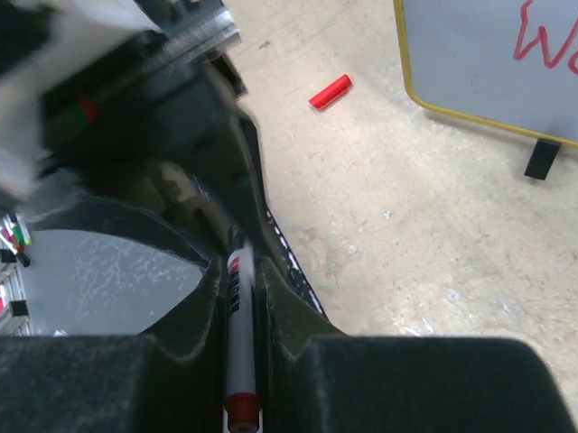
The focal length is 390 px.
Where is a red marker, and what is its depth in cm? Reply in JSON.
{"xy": [338, 87], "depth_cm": 36.1}
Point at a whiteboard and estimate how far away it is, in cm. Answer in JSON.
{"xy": [535, 86], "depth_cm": 22.8}
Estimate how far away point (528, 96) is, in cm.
23.6
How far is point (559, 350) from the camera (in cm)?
26.1
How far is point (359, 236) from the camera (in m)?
0.349
